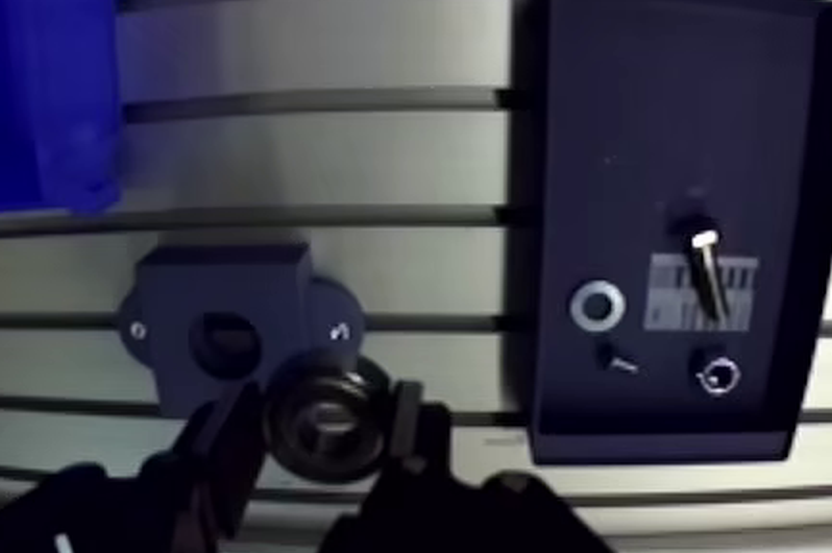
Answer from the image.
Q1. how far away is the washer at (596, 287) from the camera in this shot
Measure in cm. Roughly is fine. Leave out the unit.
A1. 31

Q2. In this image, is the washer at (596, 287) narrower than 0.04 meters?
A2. yes

